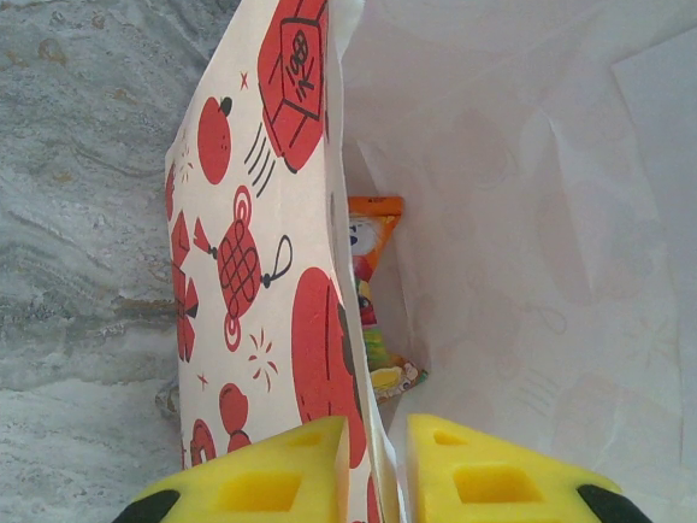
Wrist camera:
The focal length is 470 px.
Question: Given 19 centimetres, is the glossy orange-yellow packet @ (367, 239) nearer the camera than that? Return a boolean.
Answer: False

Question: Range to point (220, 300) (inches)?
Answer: 7.1

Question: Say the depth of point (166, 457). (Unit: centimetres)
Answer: 27.8

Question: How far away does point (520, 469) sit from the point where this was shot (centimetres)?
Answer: 6.7

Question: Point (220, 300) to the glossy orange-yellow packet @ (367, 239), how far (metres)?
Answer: 0.126

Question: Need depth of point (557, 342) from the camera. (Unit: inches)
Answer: 7.5

